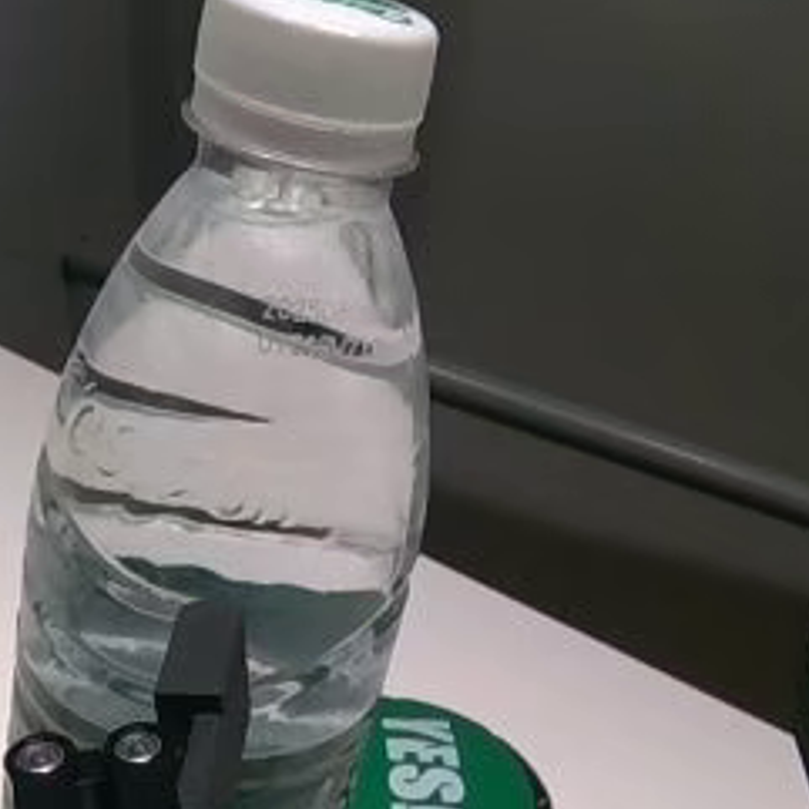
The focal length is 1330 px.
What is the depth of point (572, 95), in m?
0.880
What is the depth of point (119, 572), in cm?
17.8
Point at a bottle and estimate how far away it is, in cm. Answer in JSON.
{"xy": [240, 434], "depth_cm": 17.2}
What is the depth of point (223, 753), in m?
0.156
